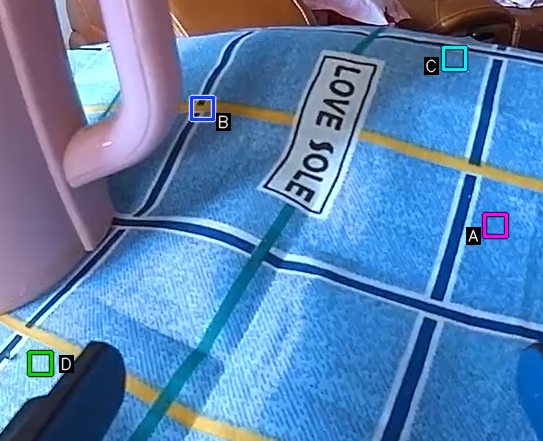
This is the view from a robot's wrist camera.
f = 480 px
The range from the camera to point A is 206 mm.
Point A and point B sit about 172 mm from each other.
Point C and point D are 255 mm apart.
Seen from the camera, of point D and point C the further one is point C.
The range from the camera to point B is 270 mm.
